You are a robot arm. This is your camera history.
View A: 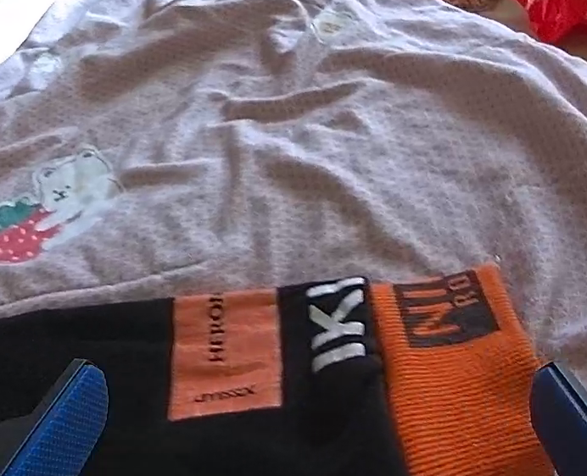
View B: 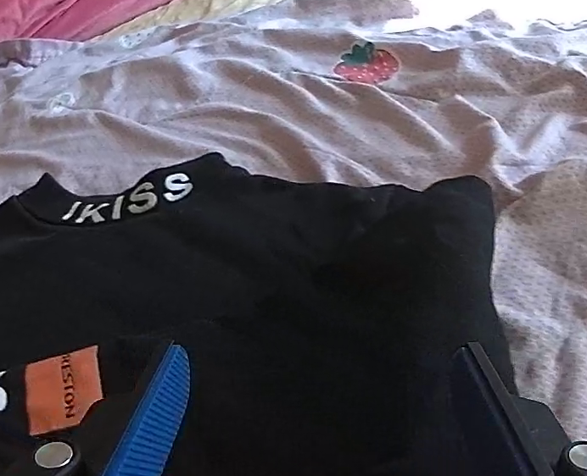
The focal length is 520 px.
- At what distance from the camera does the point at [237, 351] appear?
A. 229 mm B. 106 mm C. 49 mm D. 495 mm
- A
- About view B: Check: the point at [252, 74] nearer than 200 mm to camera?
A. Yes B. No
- B
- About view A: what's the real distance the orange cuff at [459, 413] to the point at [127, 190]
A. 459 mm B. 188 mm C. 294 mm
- B
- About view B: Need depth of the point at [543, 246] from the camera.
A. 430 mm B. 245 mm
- B
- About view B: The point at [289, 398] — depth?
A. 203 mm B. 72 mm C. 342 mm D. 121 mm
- A
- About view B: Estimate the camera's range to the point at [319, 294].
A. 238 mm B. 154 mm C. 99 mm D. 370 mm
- A
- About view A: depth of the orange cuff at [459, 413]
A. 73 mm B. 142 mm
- B
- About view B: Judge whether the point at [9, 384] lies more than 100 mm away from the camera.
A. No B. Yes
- B
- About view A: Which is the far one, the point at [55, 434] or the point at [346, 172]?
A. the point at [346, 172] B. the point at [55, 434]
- A
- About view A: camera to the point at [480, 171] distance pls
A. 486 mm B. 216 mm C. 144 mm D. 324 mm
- B
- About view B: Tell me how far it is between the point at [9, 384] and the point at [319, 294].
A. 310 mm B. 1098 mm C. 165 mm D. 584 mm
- C
